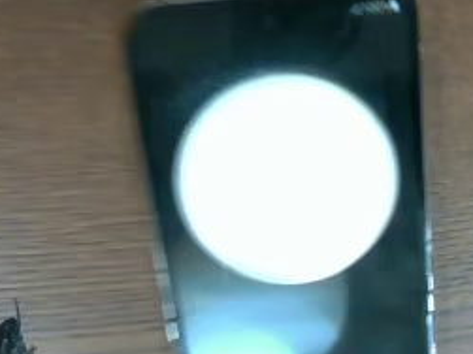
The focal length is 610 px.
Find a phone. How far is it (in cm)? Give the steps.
Position in the image: (274, 70)
Edges: (156, 251), (429, 236)
Size in pixels = √((429 - 156)² + (251 - 236)²) = 273 px
Physical size ≈ 7.3 cm
Depth = focal length × physical size / size in pixels = 610 × 7.3 / 273 = 16.3 cm
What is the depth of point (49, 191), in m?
0.162
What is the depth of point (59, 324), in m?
0.171
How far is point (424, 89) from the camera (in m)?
0.159
